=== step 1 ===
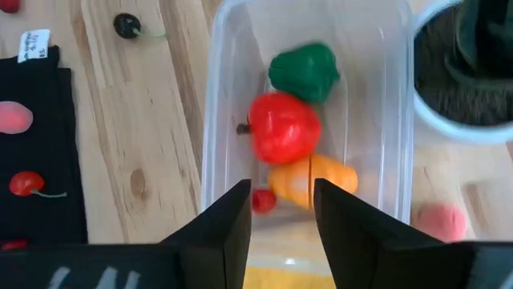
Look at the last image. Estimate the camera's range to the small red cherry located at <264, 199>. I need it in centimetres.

~21.9 centimetres

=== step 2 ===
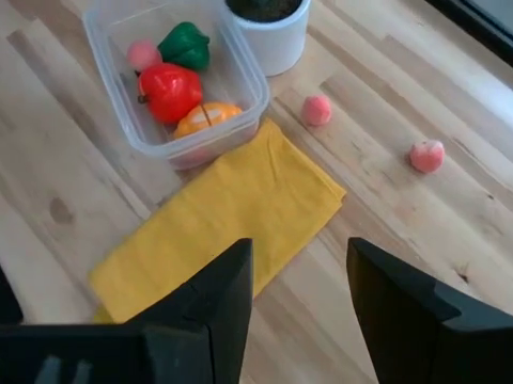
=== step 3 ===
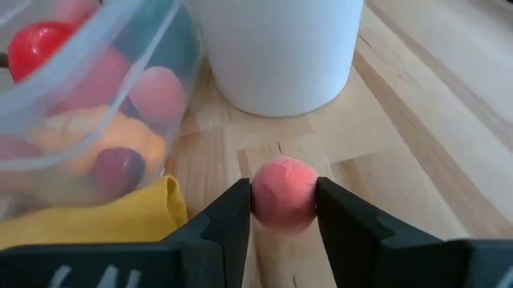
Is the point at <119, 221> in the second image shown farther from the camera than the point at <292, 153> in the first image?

yes

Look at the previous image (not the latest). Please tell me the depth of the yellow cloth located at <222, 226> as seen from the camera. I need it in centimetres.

~33.1 centimetres

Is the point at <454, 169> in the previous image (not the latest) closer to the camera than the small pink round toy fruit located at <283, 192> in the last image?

no

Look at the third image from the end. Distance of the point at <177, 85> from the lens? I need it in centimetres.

~26.1 centimetres

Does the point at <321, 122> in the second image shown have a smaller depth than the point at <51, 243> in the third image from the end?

no

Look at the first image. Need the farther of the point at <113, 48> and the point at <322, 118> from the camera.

the point at <113, 48>

